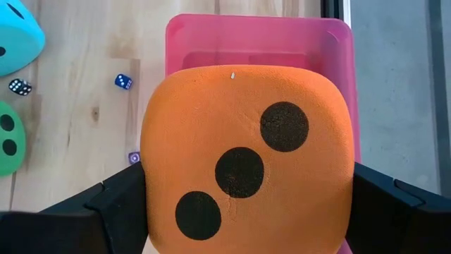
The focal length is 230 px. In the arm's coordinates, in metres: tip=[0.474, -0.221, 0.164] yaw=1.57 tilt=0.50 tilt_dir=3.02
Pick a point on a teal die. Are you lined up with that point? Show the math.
Teal die: at (22, 37)
Going straight down, the gripper lands at: (247, 165)
Offset right in the image ≈ -0.204 m
Offset up in the image ≈ 0.120 m
Image right, in the arm's axes = (cos(yaw), sin(yaw)) = (cos(1.57), sin(1.57)) = (0.001, 1.000)
Image up, in the arm's axes = (-sin(yaw), cos(yaw)) = (-1.000, 0.001)
Move = offset right * image right + offset up * image up = -0.204 * (0.001, 1.000) + 0.120 * (-1.000, 0.001) = (-0.120, -0.204) m
New position = tip + move = (0.474, -0.221) + (-0.120, -0.204) = (0.354, -0.425) m
Distance to move = sqrt((-0.120)^2 + (-0.204)^2) = 0.237 m
Lined up (within 0.02 m)? 0.237 >= 0.02, so no
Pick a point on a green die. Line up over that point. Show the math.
Green die: at (13, 143)
Going straight down, the gripper lands at: (247, 165)
Offset right in the image ≈ -0.219 m
Offset up in the image ≈ 0.016 m
Image right, in the arm's axes = (cos(yaw), sin(yaw)) = (cos(1.57), sin(1.57)) = (0.001, 1.000)
Image up, in the arm's axes = (-sin(yaw), cos(yaw)) = (-1.000, 0.001)
Move = offset right * image right + offset up * image up = -0.219 * (0.001, 1.000) + 0.016 * (-1.000, 0.001) = (-0.016, -0.219) m
New position = tip + move = (0.474, -0.221) + (-0.016, -0.219) = (0.458, -0.440) m
Distance to move = sqrt((-0.016)^2 + (-0.219)^2) = 0.220 m
Lined up already (within 0.02 m)? 0.220 >= 0.02, so no
